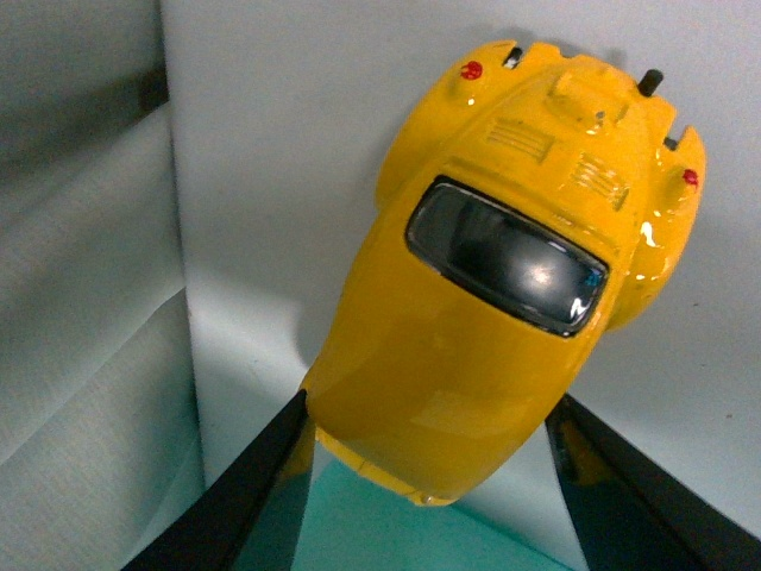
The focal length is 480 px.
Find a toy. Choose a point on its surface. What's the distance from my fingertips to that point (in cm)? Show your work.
Where the fingertips would meet: pixel (421, 392), depth: about 10.2 cm
Toy: pixel (538, 195), depth: about 6.2 cm
Forward = object depth - fingertip depth = 6.2 - 10.2 = -4.0 cm
Right of the fingertips: about 1.2 cm
Down from the fingertips: about -3.4 cm
Total distance = sqrt(forward^2 + right^2 + down^2) = sqrt((-4.0)^2 + 1.2^2 + (-3.4)^2) = 5.4 cm
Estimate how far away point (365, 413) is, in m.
0.08
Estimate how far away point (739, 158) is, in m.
0.08
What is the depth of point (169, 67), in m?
0.11
